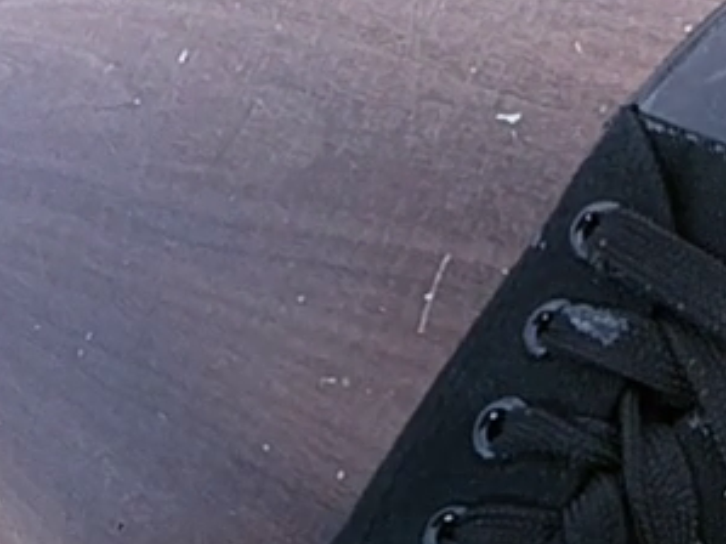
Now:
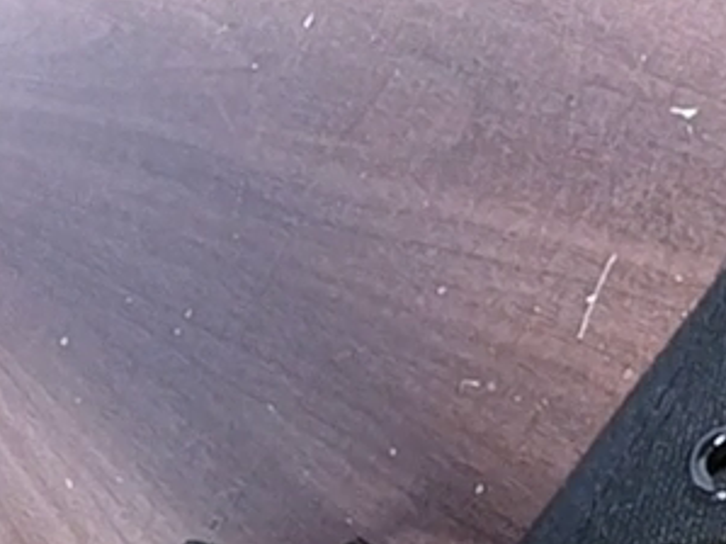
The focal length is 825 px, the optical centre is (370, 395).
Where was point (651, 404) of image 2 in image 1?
[448, 385]
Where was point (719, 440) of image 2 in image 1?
[494, 412]
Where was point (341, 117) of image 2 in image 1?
[212, 146]
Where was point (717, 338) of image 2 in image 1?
[502, 324]
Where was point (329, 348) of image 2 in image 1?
[208, 358]
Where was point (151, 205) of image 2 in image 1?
[52, 237]
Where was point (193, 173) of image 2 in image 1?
[87, 206]
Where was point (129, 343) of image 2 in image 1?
[39, 367]
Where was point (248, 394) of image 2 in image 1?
[142, 405]
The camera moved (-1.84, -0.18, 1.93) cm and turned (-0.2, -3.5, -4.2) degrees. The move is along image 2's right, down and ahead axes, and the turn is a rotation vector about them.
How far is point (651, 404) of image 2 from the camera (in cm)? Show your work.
Match in image 1: (448, 385)
Lens distortion: too large to triangulate
Estimated depth ~ 10.8 cm
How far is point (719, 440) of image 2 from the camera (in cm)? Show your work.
Match in image 1: (494, 412)
Lens distortion: too large to triangulate
Estimated depth ~ 9.7 cm
